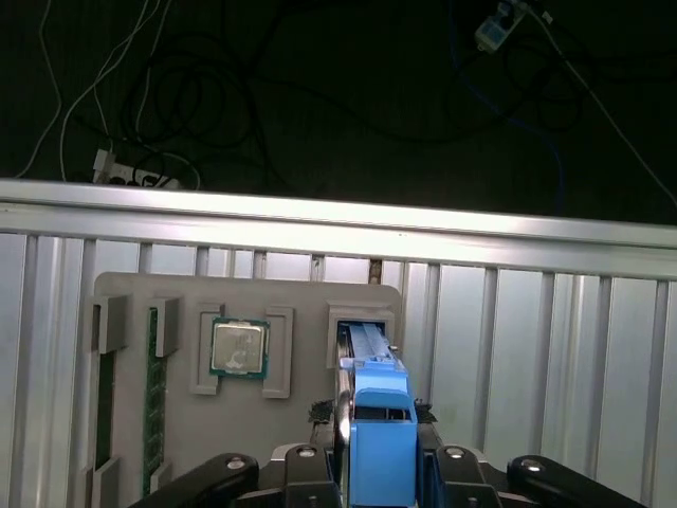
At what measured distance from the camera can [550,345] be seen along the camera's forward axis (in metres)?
0.286

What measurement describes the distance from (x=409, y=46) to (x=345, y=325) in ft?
3.507

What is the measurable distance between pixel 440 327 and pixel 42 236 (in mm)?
281

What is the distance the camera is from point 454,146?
1.114 m

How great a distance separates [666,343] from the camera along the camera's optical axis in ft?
0.937

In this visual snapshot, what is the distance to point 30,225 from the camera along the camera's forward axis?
0.286m

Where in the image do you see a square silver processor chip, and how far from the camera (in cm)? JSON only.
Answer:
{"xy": [239, 347], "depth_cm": 26.5}

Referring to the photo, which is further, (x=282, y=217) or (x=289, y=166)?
(x=289, y=166)

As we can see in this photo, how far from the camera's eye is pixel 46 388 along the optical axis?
0.286m

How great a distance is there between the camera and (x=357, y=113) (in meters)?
1.111

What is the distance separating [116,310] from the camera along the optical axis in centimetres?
26.4

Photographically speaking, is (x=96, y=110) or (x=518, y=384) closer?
(x=518, y=384)

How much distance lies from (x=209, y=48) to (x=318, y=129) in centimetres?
36.6

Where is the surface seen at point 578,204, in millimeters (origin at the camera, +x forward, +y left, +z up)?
(1120, -646, 147)

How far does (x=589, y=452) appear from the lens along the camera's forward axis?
0.286m

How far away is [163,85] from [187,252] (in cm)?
102.1

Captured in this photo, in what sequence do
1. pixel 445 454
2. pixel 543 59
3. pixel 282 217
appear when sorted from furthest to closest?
pixel 543 59 → pixel 282 217 → pixel 445 454

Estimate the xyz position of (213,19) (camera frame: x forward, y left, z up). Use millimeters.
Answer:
(1111, 335, 641)
